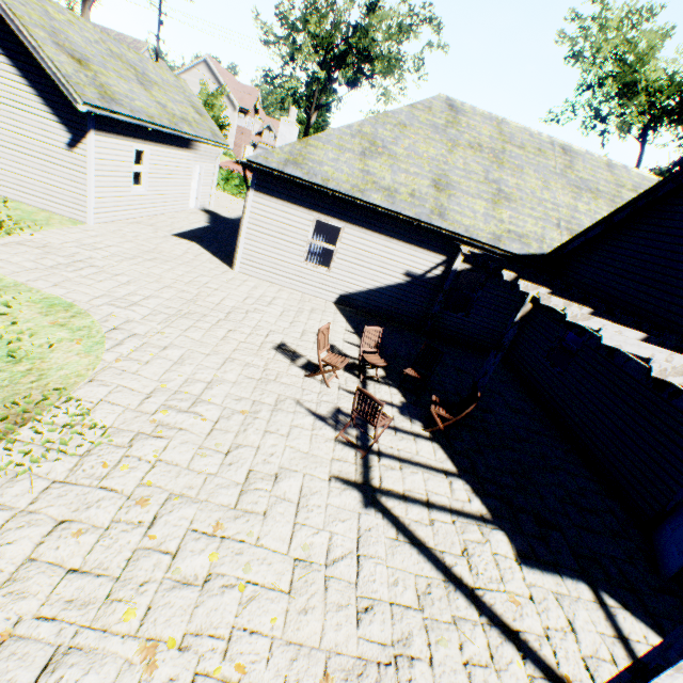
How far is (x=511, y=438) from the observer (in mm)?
7617

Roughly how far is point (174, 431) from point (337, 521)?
8.48ft

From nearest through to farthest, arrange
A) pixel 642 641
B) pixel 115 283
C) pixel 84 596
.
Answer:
pixel 84 596, pixel 642 641, pixel 115 283

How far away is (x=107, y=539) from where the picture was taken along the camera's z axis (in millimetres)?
3414

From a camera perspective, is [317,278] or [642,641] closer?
[642,641]

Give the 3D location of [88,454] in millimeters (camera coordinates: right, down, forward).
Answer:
(-3079, 1368, 4148)

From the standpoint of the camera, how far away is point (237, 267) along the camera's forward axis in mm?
11523

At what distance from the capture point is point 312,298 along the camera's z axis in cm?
1165

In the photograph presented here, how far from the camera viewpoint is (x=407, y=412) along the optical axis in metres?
7.20

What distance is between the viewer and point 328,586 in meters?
3.67

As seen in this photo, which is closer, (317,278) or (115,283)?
(115,283)

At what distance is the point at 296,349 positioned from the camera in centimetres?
810

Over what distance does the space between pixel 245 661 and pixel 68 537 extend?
2.06 metres

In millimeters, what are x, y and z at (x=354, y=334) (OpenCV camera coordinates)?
(392, -204, 10023)

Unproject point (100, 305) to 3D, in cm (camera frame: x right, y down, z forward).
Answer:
(-502, -75, 712)

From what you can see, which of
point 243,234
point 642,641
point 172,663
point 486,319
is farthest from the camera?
point 486,319

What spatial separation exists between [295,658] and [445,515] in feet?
9.20

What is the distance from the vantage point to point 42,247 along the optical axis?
866 cm

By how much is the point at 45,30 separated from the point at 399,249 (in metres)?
11.5

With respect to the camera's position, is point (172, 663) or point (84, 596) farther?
point (84, 596)

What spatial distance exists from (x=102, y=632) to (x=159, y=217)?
15321 mm

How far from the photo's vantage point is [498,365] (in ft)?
37.9

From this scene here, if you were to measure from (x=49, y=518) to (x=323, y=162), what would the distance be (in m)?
10.5
